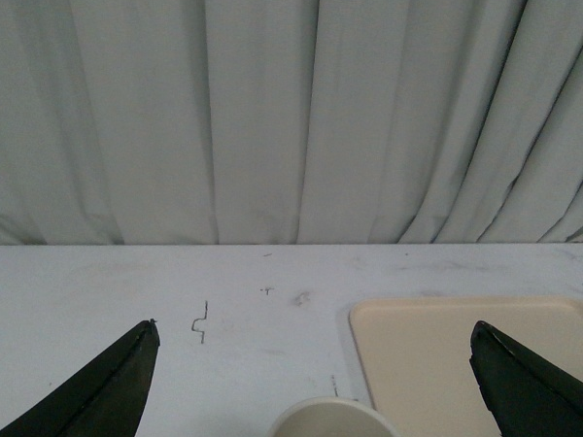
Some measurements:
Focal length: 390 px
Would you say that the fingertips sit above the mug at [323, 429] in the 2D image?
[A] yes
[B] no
[A]

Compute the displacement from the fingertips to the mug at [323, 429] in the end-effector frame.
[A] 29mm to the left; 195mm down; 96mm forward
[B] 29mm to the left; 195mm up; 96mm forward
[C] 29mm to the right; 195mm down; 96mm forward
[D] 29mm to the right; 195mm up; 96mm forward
[C]

